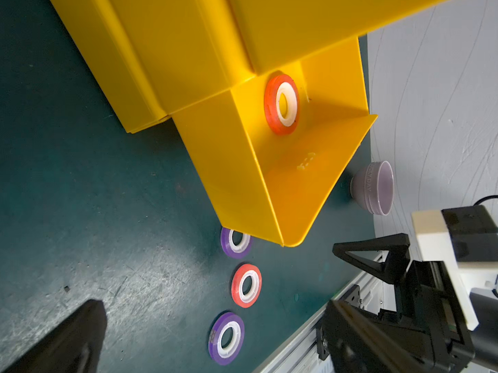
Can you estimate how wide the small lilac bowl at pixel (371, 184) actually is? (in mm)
103
